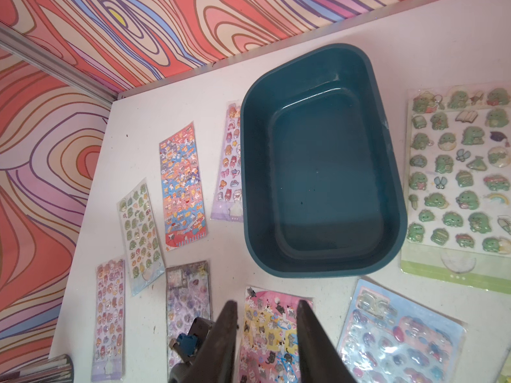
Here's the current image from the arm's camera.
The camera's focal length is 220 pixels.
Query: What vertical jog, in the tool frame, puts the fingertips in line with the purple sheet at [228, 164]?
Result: Down by 4.6 cm.
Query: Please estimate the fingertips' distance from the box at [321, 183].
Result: 22.5 cm.
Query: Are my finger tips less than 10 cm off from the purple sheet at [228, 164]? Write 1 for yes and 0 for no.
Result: 0
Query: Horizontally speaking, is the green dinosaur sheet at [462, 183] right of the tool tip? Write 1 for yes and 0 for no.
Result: 1
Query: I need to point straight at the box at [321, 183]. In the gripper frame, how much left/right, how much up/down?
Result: Right by 7.5 cm; down by 3.9 cm.
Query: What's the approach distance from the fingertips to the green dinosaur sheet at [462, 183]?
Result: 14.7 cm.
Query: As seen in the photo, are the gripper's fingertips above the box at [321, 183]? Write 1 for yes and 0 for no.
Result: 0.
